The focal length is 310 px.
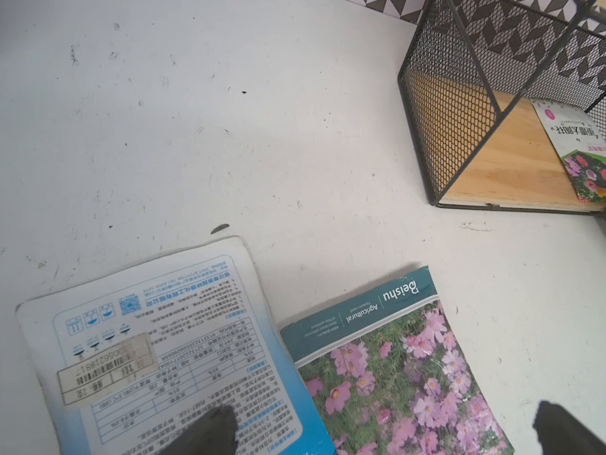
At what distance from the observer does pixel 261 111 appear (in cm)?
27.2

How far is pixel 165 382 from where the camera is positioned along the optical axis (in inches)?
6.86

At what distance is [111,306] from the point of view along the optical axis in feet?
0.617

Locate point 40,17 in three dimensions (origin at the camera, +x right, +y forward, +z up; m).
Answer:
(-0.183, 0.272, 0.142)

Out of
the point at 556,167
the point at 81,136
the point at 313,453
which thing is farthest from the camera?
the point at 556,167

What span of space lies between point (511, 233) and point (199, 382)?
273mm

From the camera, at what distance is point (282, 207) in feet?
0.766

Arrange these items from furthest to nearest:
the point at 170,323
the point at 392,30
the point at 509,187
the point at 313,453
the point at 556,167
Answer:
the point at 392,30, the point at 556,167, the point at 509,187, the point at 170,323, the point at 313,453

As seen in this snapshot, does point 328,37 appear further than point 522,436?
Yes

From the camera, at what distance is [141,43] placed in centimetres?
28.1

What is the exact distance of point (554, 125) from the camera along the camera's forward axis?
0.340m

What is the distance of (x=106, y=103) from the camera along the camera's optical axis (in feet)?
0.815

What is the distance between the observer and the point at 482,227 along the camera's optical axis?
0.856 ft

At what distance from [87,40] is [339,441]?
0.313 meters

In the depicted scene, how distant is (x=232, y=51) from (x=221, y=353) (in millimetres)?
241

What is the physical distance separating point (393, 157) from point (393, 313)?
0.138 metres

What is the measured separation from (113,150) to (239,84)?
0.107m

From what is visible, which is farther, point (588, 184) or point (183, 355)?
point (588, 184)

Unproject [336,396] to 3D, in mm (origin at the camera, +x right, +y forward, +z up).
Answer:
(20, 178, -90)

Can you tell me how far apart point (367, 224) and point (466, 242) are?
9.2cm

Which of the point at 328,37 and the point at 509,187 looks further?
the point at 328,37

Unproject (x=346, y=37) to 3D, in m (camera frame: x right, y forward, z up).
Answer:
(0.051, 0.350, 0.199)

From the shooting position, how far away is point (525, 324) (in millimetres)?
225
